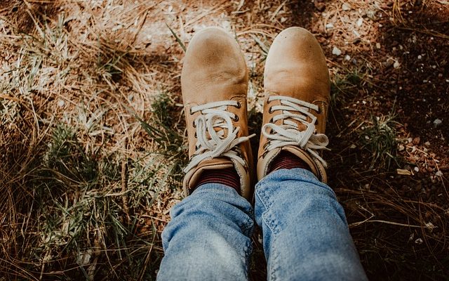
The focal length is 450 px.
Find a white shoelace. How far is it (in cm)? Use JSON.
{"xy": [214, 137], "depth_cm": 64.2}
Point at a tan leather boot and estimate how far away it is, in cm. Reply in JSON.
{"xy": [216, 107], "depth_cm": 69.2}
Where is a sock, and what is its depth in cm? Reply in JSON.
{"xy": [221, 178], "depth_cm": 62.9}
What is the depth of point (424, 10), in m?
0.70
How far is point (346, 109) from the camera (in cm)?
69.9
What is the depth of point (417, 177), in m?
0.67
